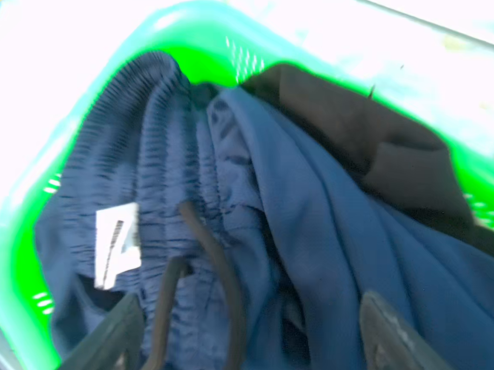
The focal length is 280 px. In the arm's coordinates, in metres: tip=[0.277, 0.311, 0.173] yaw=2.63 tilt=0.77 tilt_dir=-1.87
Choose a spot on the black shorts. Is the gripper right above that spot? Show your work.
Black shorts: at (371, 135)
Spot straight below the gripper: (257, 292)
Gap right in the image ≈ 0.058 m
Gap up in the image ≈ 0.072 m
Image right, in the arm's axes = (cos(yaw), sin(yaw)) = (cos(2.63), sin(2.63)) = (-0.872, 0.490)
Image up, in the arm's axes = (-sin(yaw), cos(yaw)) = (-0.490, -0.872)
Move = gap right * image right + gap up * image up = 0.058 * (-0.872, 0.490) + 0.072 * (-0.490, -0.872) = (-0.086, -0.034) m
Goal = tip + move = (0.277, 0.311) + (-0.086, -0.034) = (0.191, 0.277) m
Distance to move = sqrt((-0.086)^2 + (-0.034)^2) = 0.092 m
Lined up (within 0.02 m)? 0.092 >= 0.02, so no
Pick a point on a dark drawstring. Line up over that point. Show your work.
Dark drawstring: at (229, 294)
Spot straight below the gripper: (257, 292)
Gap right in the image ≈ -0.011 m
Gap up in the image ≈ 0.001 m
Image right, in the arm's axes = (cos(yaw), sin(yaw)) = (cos(2.63), sin(2.63)) = (-0.872, 0.490)
Image up, in the arm's axes = (-sin(yaw), cos(yaw)) = (-0.490, -0.872)
Move = gap right * image right + gap up * image up = -0.011 * (-0.872, 0.490) + 0.001 * (-0.490, -0.872) = (0.009, -0.006) m
Goal = tip + move = (0.277, 0.311) + (0.009, -0.006) = (0.286, 0.305) m
Distance to move = sqrt(0.009^2 + (-0.006)^2) = 0.011 m
Lined up before moving (within 0.02 m)? 0.011 < 0.02, so yes
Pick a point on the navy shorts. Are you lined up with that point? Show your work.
Navy shorts: at (371, 228)
Spot straight below the gripper: (257, 292)
Gap right in the image ≈ 0.049 m
Gap up in the image ≈ 0.025 m
Image right, in the arm's axes = (cos(yaw), sin(yaw)) = (cos(2.63), sin(2.63)) = (-0.872, 0.490)
Image up, in the arm's axes = (-sin(yaw), cos(yaw)) = (-0.490, -0.872)
Move = gap right * image right + gap up * image up = 0.049 * (-0.872, 0.490) + 0.025 * (-0.490, -0.872) = (-0.055, 0.002) m
Goal = tip + move = (0.277, 0.311) + (-0.055, 0.002) = (0.222, 0.313) m
Distance to move = sqrt((-0.055)^2 + 0.002^2) = 0.055 m
Lined up (within 0.02 m)? 0.055 >= 0.02, so no
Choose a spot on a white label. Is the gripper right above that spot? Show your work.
White label: at (119, 245)
Spot straight below the gripper: (257, 292)
Gap right in the image ≈ -0.069 m
Gap up in the image ≈ 0.017 m
Image right, in the arm's axes = (cos(yaw), sin(yaw)) = (cos(2.63), sin(2.63)) = (-0.872, 0.490)
Image up, in the arm's axes = (-sin(yaw), cos(yaw)) = (-0.490, -0.872)
Move = gap right * image right + gap up * image up = -0.069 * (-0.872, 0.490) + 0.017 * (-0.490, -0.872) = (0.052, -0.049) m
Goal = tip + move = (0.277, 0.311) + (0.052, -0.049) = (0.329, 0.262) m
Distance to move = sqrt(0.052^2 + (-0.049)^2) = 0.071 m
Lined up (within 0.02 m)? 0.071 >= 0.02, so no
